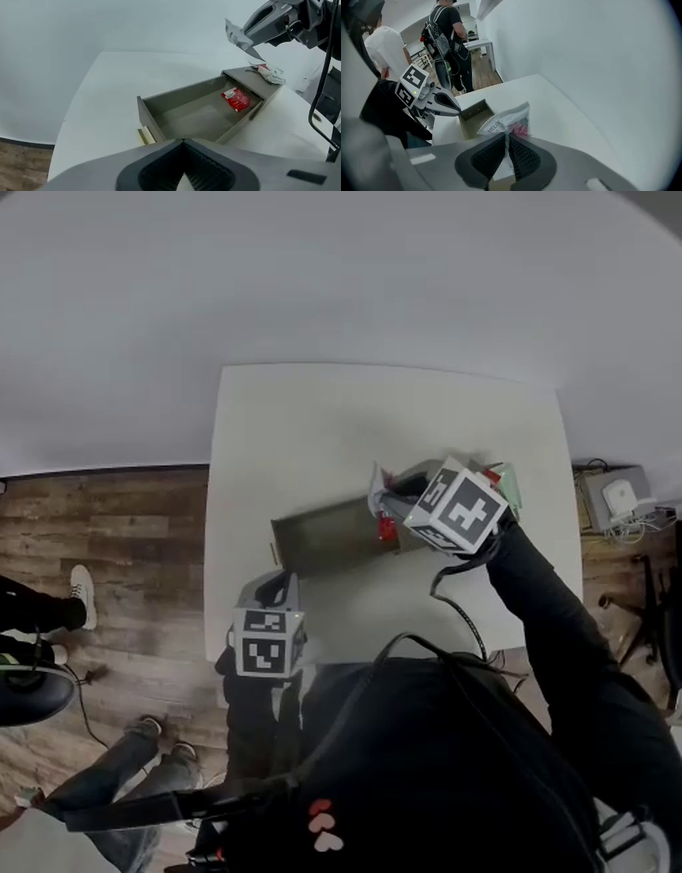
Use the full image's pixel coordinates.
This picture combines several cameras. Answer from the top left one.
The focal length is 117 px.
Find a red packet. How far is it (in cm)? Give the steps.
Pixel: (235, 98)
Edge pixels: (227, 90), (246, 108)
Span in the image = √((246 - 227)² + (108 - 90)²) = 26 px
True span ≈ 6.0 cm
Distance from the camera = focal length × true span / span in the image = 117 × 6.0 / 26 = 27.0 cm
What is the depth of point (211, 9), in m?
0.47
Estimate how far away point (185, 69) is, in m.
0.40
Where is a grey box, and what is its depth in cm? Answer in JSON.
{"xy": [181, 96], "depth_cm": 21.5}
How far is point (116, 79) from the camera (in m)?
0.28
